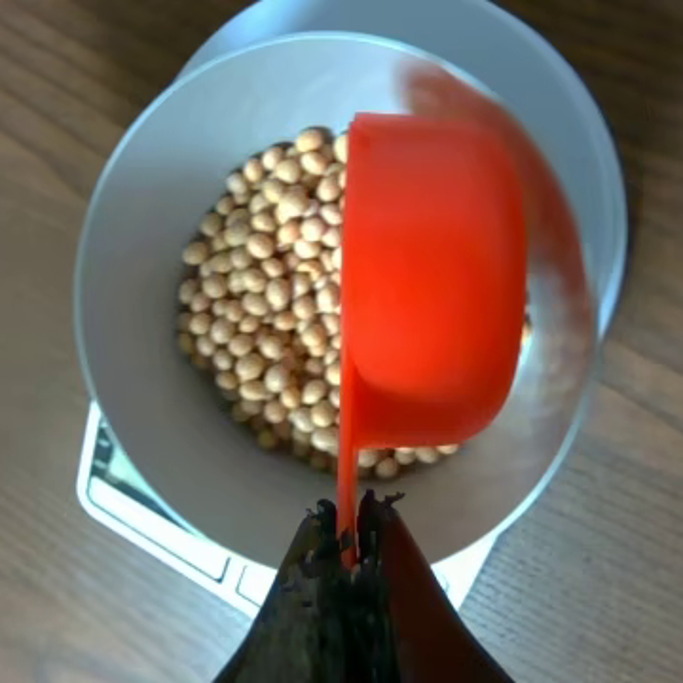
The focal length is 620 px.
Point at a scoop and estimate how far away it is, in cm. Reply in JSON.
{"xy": [435, 215], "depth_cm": 9.5}
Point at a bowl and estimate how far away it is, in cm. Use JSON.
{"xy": [304, 78], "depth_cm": 13.9}
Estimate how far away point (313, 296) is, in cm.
16.7
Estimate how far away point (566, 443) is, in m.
0.117
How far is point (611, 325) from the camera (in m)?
0.190
